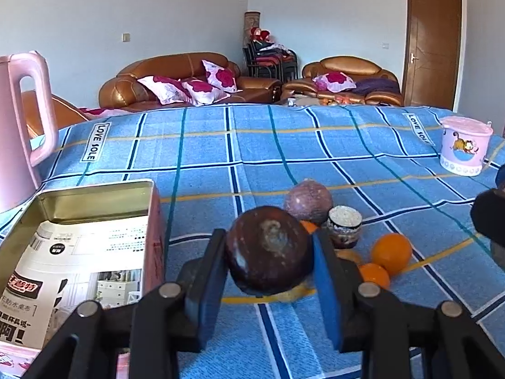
closer: the orange fruit located at (393, 248) or the dark round fruit located at (268, 246) = the dark round fruit
grip width for the dark round fruit located at (268, 246) = 3 cm
spatial distance the orange fruit located at (393, 248) to the dark round fruit located at (268, 246) = 15 cm
